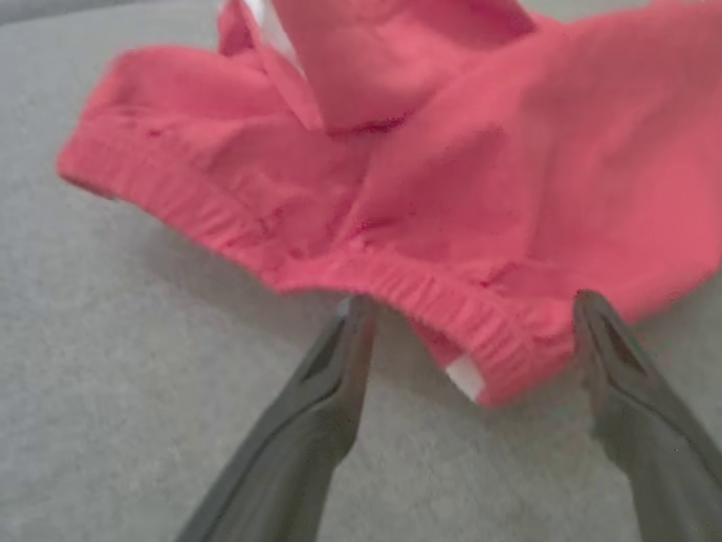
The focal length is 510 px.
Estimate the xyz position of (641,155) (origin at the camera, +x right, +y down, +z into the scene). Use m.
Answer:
(0.108, -0.045, 0.182)

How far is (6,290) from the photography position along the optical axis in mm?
184

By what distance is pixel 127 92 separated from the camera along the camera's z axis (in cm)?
17.6

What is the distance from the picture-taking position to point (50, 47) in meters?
0.304

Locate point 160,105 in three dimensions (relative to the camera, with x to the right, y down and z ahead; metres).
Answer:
(-0.062, -0.052, 0.175)

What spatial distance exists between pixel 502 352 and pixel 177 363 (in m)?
0.097

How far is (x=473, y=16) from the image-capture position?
6.95 inches

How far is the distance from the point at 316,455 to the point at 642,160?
17.0cm

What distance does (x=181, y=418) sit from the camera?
0.504 feet

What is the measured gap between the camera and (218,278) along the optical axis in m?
0.182

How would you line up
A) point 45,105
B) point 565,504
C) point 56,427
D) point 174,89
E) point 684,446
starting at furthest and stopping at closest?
1. point 45,105
2. point 174,89
3. point 56,427
4. point 565,504
5. point 684,446

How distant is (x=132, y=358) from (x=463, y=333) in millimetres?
100

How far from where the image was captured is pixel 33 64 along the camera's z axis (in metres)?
0.288

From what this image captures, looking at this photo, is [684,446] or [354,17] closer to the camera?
[684,446]

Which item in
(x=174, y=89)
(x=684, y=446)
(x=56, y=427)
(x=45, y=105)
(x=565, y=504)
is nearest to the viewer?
(x=684, y=446)

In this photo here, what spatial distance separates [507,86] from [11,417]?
0.169 metres

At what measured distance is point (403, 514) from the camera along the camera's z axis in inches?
5.34

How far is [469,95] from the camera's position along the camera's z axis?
15.1cm

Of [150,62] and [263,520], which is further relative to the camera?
[150,62]

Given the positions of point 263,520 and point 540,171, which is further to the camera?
point 540,171

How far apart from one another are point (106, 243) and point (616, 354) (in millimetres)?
173

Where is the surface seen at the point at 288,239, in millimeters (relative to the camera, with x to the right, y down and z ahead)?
(-20, -9, 157)

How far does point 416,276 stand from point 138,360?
8.8 cm
